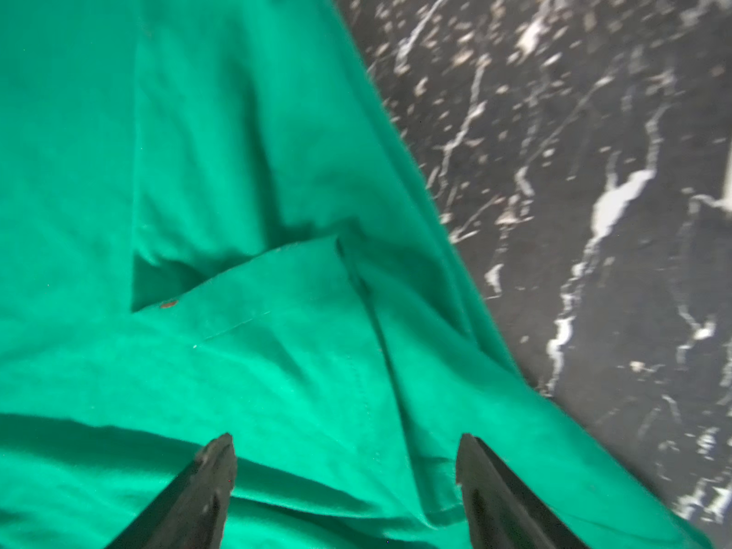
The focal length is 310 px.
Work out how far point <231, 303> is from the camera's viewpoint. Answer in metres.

0.132 metres

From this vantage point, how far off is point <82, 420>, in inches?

5.6 inches

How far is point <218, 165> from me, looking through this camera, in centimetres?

11.9 centimetres

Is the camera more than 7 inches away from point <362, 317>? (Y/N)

N

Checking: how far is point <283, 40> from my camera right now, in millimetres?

111 millimetres

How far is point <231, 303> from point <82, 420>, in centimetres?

9.8 centimetres

